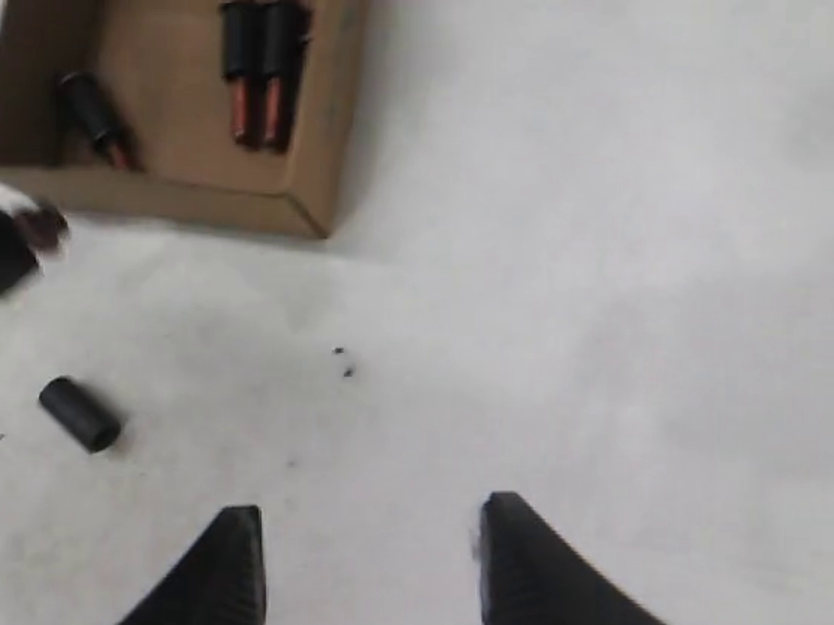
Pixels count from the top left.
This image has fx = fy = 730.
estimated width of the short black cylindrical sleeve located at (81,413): 1.8cm.
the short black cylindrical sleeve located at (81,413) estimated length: 4.0cm.
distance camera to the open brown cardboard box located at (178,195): 29.3cm.
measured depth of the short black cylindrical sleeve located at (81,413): 31.9cm.
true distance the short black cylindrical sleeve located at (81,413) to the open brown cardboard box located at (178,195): 10.6cm.
